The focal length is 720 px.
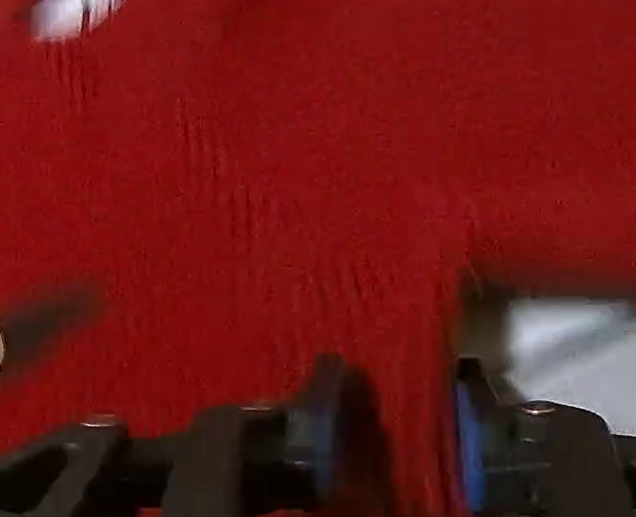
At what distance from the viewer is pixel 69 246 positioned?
22.3 centimetres

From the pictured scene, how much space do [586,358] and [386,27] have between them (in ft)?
0.368

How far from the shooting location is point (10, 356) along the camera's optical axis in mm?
211

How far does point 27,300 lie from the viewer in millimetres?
219

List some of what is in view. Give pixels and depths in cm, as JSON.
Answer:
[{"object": "sweater", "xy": [407, 97], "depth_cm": 19.2}]

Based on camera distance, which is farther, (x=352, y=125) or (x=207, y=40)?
(x=207, y=40)

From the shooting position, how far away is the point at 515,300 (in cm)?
16.3

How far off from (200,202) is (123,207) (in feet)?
0.099

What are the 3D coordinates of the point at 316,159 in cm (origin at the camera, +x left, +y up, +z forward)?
(0.1, 2.7, 19.5)

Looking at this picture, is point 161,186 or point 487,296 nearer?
point 487,296

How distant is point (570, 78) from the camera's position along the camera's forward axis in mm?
172

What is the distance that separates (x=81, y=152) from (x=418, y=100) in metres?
0.133

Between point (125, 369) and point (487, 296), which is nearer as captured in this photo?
point (487, 296)

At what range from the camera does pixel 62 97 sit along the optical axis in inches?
10.99

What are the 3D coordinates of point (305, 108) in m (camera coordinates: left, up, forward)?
(0.004, 0.043, 0.205)

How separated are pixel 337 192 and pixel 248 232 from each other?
2.7 cm

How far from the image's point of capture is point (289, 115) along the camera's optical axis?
20.7 centimetres

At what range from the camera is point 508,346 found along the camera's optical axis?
0.526 ft
